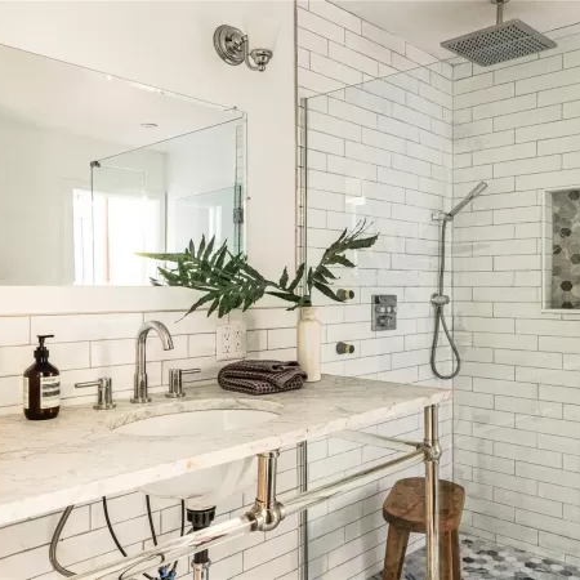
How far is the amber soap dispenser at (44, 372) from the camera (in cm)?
131.2
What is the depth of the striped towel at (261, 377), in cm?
168.3
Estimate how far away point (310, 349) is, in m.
1.83
